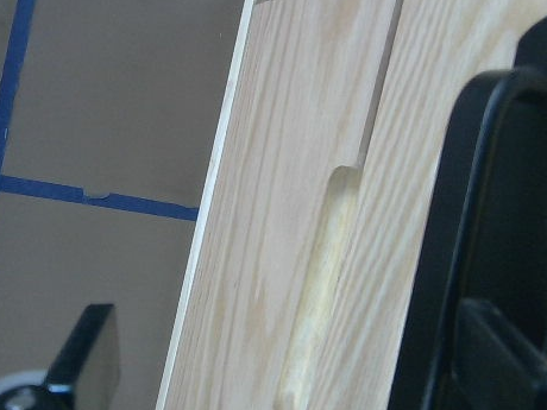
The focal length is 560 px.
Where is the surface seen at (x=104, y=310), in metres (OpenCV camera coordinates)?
(-0.042, 0.026, 0.136)

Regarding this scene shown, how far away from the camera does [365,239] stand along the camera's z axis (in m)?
0.230

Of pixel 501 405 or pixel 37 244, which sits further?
pixel 37 244

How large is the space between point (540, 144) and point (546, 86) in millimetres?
16

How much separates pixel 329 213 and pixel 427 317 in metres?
0.110

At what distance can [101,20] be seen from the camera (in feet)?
1.078

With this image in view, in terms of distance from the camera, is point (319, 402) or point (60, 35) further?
point (60, 35)

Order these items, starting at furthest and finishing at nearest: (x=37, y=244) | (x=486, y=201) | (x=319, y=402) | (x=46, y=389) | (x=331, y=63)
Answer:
(x=37, y=244), (x=331, y=63), (x=319, y=402), (x=486, y=201), (x=46, y=389)

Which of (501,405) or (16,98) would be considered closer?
(501,405)

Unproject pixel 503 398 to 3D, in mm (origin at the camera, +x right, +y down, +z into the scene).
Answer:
(47, 40, 119)

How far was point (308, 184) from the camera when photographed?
272mm

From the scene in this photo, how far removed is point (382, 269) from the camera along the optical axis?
0.219 m

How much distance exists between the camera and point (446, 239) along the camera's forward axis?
5.89 inches

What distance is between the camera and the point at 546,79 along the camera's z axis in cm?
15.2

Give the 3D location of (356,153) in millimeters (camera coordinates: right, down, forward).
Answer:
(36, -22, 244)

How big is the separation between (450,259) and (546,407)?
48 mm

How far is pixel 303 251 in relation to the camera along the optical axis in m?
0.267

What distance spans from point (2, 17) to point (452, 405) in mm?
299

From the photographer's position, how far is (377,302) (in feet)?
0.718

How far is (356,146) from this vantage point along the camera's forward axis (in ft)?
0.802

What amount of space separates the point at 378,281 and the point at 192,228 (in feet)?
0.624

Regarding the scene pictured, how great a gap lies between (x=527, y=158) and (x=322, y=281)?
0.121 metres

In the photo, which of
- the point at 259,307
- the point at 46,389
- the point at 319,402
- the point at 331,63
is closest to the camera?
the point at 46,389
